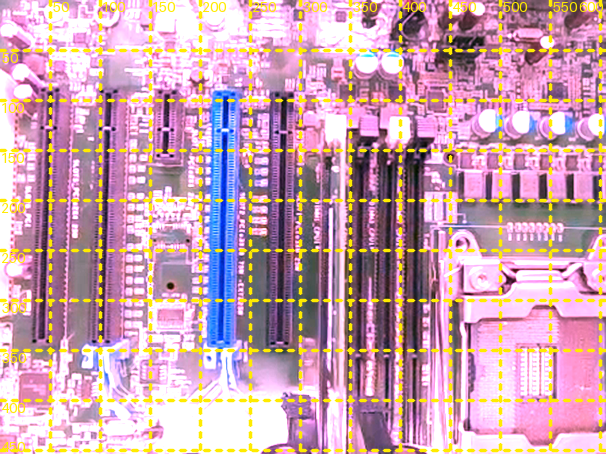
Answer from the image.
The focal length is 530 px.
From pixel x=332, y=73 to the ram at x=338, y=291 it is 8.1 centimetres.
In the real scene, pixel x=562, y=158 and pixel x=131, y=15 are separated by 17.0 centimetres, point to point.
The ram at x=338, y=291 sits 19.4 centimetres from the camera.
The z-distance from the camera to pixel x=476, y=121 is 19.3 centimetres.
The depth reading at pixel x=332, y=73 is 19.7 centimetres.
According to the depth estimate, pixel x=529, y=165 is 19.9 centimetres from the camera.
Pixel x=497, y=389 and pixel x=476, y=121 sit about 9.9 centimetres from each other.
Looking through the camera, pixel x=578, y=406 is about 19.6 centimetres away.
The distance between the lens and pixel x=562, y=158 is 19.9 centimetres.
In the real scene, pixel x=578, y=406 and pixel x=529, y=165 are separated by 9.1 centimetres, point to point.
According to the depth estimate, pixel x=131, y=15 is 19.5 centimetres from the camera.
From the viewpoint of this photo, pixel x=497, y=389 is 19.5 centimetres away.
